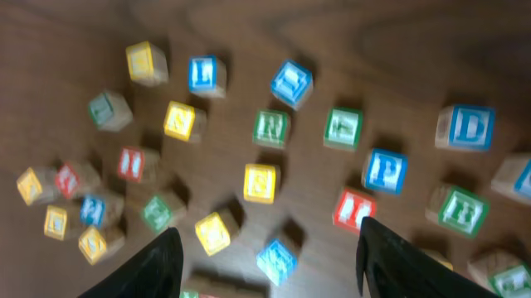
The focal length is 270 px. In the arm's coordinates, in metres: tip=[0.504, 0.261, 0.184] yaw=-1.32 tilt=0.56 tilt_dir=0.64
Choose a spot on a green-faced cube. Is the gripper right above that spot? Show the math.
Green-faced cube: pixel (345, 118)
Going straight down, the gripper lands at: (305, 197)
Error right in the image ≈ 0.039 m
Error up in the image ≈ 0.074 m
Image right, in the arm's axes = (cos(yaw), sin(yaw)) = (cos(-1.32), sin(-1.32)) = (0.248, -0.969)
Image up, in the arm's axes = (-sin(yaw), cos(yaw)) = (0.969, 0.248)
Move = error right × image right + error up × image up = 0.039 × (0.248, -0.969) + 0.074 × (0.969, 0.248) = (0.081, -0.019) m
New position = tip + move = (0.504, 0.261) + (0.081, -0.019) = (0.585, 0.242) m
Length of the move = √(0.081² + (-0.019)²) = 0.083 m
Lined up (within 0.02 m)? 0.083 ≥ 0.02, so no
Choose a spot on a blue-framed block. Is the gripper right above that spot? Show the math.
Blue-framed block: pixel (384, 178)
Going straight down, the gripper lands at: (305, 197)
Error right in the image ≈ 0.070 m
Error up in the image ≈ 0.021 m
Image right, in the arm's axes = (cos(yaw), sin(yaw)) = (cos(-1.32), sin(-1.32)) = (0.248, -0.969)
Image up, in the arm's axes = (-sin(yaw), cos(yaw)) = (0.969, 0.248)
Move = error right × image right + error up × image up = 0.070 × (0.248, -0.969) + 0.021 × (0.969, 0.248) = (0.038, -0.063) m
New position = tip + move = (0.504, 0.261) + (0.038, -0.063) = (0.542, 0.198) m
Length of the move = √(0.038² + (-0.063)²) = 0.074 m
Lined up (within 0.02 m)? 0.074 ≥ 0.02, so no
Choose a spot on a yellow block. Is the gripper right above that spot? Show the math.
Yellow block: pixel (211, 230)
Going straight down, the gripper lands at: (305, 197)
Error right in the image ≈ -0.090 m
Error up in the image ≈ -0.034 m
Image right, in the arm's axes = (cos(yaw), sin(yaw)) = (cos(-1.32), sin(-1.32)) = (0.248, -0.969)
Image up, in the arm's axes = (-sin(yaw), cos(yaw)) = (0.969, 0.248)
Move = error right × image right + error up × image up = -0.090 × (0.248, -0.969) + (-0.034) × (0.969, 0.248) = (-0.055, 0.079) m
New position = tip + move = (0.504, 0.261) + (-0.055, 0.079) = (0.449, 0.340) m
Length of the move = √((-0.055)² + 0.079²) = 0.096 m
Lined up (within 0.02 m)? 0.096 ≥ 0.02, so no
